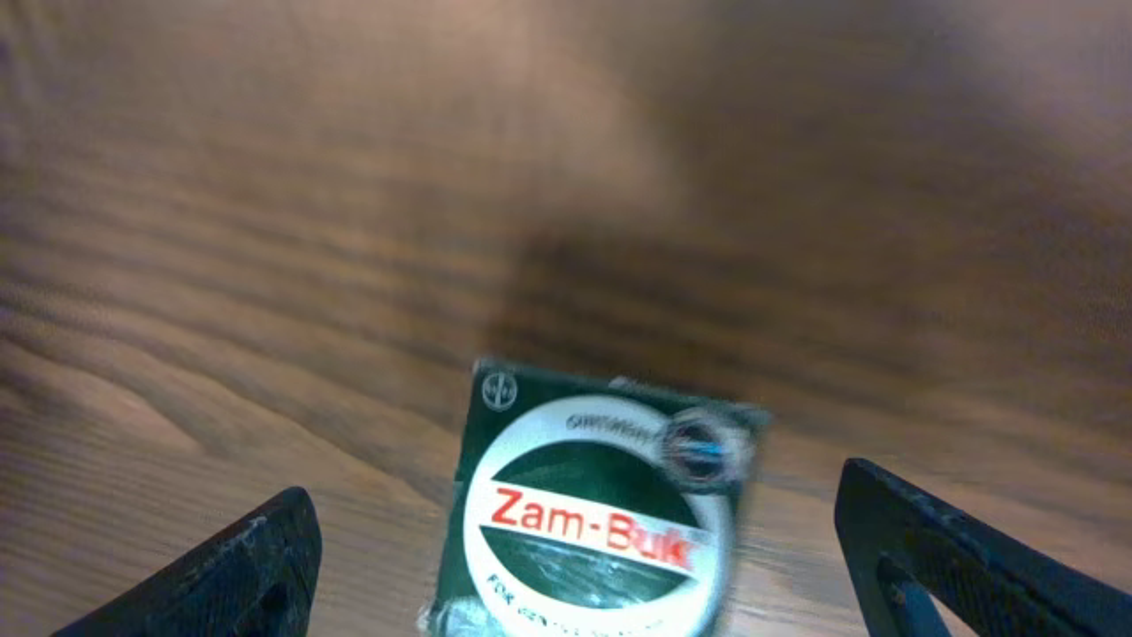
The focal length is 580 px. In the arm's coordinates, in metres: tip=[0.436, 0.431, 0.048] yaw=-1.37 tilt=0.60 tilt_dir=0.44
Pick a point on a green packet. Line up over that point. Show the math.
Green packet: pixel (604, 469)
Where the gripper would land: (580, 501)
Error right in the picture ≈ 0.006 m
Error up in the picture ≈ 0.007 m
Picture right, in the arm's axes = (cos(yaw), sin(yaw)) = (cos(-1.37), sin(-1.37)) = (0.199, -0.980)
Picture up, in the arm's axes = (-sin(yaw), cos(yaw)) = (0.980, 0.199)
Move = error right × picture right + error up × picture up = 0.006 × (0.199, -0.980) + 0.007 × (0.980, 0.199) = (0.008, -0.004) m
New position = tip + move = (0.436, 0.431) + (0.008, -0.004) = (0.444, 0.427) m
Length of the move = √(0.008² + (-0.004)²) = 0.009 m
Lined up before moving (within 0.02 m)? 0.009 < 0.02, so yes
